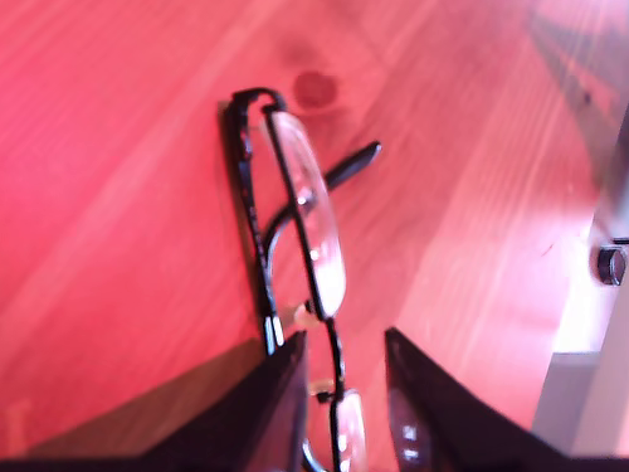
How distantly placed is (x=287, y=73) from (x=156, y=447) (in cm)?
10.2

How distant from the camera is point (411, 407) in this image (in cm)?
10.1

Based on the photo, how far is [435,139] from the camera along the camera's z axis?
192 mm

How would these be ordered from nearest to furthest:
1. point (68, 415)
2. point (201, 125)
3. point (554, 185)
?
point (68, 415) < point (201, 125) < point (554, 185)

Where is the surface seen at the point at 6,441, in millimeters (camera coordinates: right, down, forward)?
(-57, 38, 108)

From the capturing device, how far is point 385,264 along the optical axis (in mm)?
174

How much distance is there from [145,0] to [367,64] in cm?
7.0

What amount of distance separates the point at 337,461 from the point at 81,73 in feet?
0.370

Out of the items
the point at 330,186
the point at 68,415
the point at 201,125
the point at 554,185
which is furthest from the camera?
the point at 554,185

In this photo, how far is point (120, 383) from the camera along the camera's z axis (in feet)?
0.400

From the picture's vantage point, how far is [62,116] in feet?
0.382

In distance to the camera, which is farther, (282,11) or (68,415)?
(282,11)

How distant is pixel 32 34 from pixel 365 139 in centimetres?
9.2

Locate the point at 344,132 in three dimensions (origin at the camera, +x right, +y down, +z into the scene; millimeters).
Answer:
(9, -30, 165)

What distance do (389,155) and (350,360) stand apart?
6.4 centimetres

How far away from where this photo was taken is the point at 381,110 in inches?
6.91

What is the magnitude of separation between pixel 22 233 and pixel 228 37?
67 mm

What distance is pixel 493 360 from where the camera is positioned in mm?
207

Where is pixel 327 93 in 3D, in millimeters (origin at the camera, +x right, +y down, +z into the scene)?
(4, -41, 162)

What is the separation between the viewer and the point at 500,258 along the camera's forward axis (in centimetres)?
21.3

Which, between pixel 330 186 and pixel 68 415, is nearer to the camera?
pixel 68 415

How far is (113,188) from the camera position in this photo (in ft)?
0.402

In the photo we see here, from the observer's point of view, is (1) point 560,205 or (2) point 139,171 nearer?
(2) point 139,171
